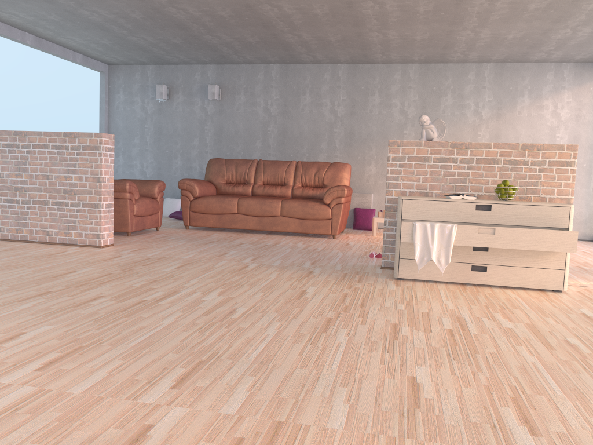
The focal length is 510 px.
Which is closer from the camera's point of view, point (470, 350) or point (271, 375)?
point (271, 375)

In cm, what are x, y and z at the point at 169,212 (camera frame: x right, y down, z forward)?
(-201, -15, 815)

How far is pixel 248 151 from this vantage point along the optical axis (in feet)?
26.8

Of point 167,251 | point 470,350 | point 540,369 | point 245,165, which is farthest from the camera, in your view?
point 245,165

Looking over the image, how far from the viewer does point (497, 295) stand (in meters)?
3.40

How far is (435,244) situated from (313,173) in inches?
143

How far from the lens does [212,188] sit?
277 inches

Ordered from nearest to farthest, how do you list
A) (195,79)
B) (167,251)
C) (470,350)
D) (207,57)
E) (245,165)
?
(470,350), (167,251), (245,165), (207,57), (195,79)

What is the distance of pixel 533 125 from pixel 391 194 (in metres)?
4.21

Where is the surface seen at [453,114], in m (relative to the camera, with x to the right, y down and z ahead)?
(2.30, -1.58, 7.50)

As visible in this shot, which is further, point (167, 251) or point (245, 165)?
point (245, 165)

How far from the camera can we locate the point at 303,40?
6535 mm

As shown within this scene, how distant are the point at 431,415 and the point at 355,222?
6.01m

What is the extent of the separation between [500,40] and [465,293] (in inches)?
160

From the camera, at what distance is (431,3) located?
502 centimetres

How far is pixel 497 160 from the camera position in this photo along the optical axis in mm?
3997

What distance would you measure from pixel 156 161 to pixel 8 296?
590 centimetres

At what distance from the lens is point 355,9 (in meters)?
5.29

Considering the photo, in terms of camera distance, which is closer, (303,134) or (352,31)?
(352,31)

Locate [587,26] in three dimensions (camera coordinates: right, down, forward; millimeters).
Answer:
(3129, -2108, 5522)

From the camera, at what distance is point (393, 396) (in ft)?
5.66

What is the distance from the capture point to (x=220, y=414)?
1545 mm

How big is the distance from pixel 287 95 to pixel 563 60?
3.91 m
